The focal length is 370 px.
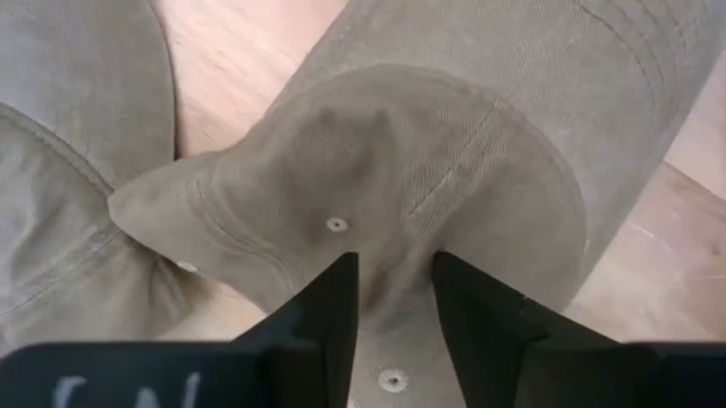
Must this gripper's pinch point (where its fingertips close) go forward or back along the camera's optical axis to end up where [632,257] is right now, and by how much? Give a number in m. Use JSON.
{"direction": "forward", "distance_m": 0.041}

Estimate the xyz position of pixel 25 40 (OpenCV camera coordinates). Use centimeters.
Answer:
(-12.9, -6.4, 13.9)

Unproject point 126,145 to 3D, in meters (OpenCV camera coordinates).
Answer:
(-0.101, -0.026, 0.153)

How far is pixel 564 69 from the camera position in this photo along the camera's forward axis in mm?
101

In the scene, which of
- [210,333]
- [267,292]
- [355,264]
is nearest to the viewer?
[355,264]

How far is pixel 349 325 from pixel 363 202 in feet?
0.12

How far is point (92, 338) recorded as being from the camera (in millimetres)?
149

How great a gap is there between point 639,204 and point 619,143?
56mm

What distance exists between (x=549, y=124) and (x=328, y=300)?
0.252 ft

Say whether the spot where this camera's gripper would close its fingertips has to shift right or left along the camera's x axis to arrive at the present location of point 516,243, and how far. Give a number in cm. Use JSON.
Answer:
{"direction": "right", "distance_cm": 3.4}

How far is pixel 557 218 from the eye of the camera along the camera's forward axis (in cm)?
10.5

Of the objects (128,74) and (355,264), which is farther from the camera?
(128,74)

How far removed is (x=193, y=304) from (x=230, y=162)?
0.10m

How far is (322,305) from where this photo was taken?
0.07 m

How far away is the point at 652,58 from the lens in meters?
0.11

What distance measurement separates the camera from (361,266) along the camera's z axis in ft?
0.36

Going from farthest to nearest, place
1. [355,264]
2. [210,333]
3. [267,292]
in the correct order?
[210,333] > [267,292] > [355,264]

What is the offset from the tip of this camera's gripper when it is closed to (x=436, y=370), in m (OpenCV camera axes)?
(0.012, 0.032, 0.005)

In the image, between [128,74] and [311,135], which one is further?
[128,74]

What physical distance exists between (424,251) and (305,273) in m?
0.04

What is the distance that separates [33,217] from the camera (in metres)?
0.14

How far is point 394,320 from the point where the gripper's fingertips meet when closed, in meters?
0.01

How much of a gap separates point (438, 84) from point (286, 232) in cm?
6.4

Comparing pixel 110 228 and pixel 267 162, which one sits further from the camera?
pixel 110 228

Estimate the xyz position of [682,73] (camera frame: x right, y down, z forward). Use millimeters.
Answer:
(97, -41, 111)

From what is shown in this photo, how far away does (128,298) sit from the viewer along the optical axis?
0.15m

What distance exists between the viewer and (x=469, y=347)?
79mm
